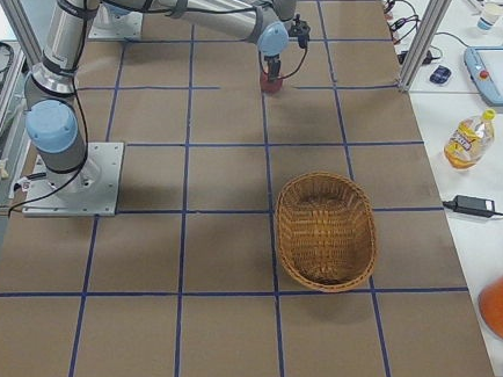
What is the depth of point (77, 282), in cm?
107.9
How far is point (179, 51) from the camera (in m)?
1.510
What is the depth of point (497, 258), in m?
1.188
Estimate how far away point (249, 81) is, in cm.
143.6
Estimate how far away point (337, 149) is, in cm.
128.4
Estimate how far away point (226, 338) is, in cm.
100.6
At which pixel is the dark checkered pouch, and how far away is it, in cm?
(440, 74), 151.8 cm
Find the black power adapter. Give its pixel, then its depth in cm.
(480, 205), 125.5 cm
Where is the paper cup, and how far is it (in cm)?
(486, 21), 165.2 cm
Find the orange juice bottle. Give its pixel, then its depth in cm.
(471, 140), 126.0 cm
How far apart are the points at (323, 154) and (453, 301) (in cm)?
53.0
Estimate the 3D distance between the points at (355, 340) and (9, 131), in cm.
213.7
